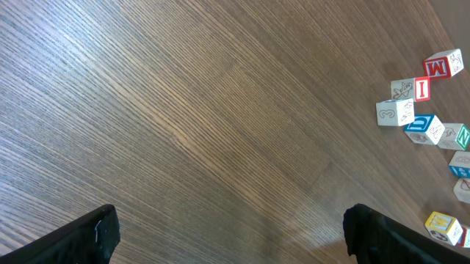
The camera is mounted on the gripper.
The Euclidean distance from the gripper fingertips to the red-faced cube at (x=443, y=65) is 385 millimeters.
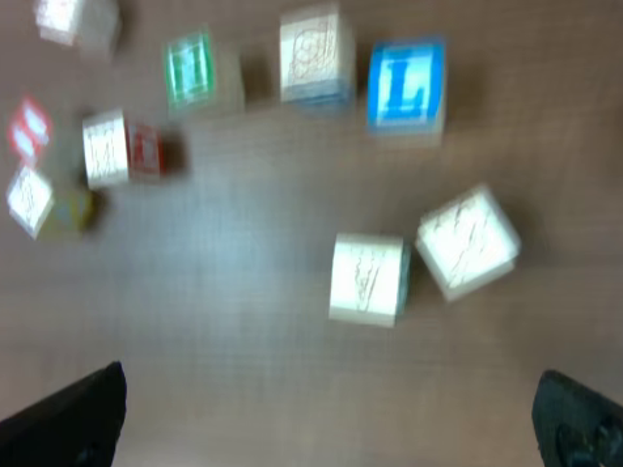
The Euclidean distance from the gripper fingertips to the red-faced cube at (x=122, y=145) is 195 millimeters.
